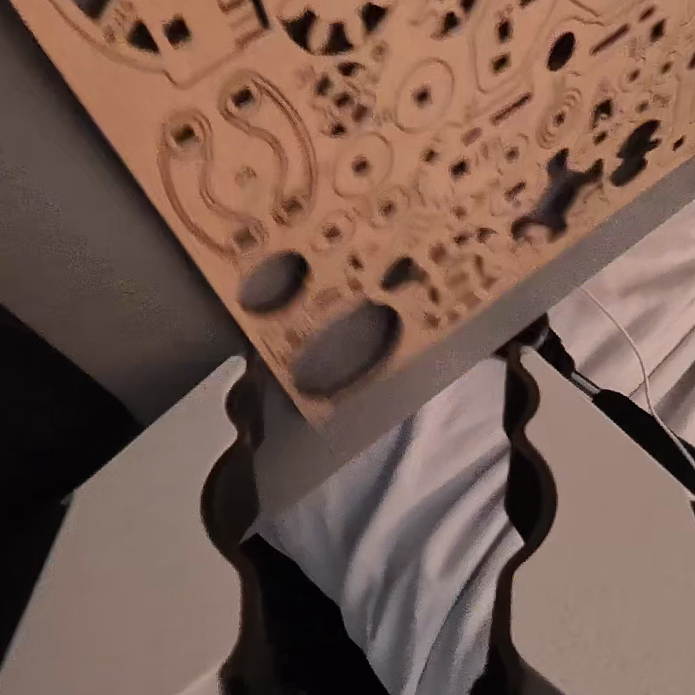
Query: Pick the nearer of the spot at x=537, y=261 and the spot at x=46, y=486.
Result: The spot at x=46, y=486
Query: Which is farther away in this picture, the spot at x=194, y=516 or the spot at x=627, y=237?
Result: The spot at x=627, y=237
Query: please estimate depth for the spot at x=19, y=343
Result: Approximately 4.4 inches
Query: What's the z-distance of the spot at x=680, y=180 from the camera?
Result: Approximately 8.6 inches
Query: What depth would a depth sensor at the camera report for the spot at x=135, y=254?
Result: Approximately 4.9 inches
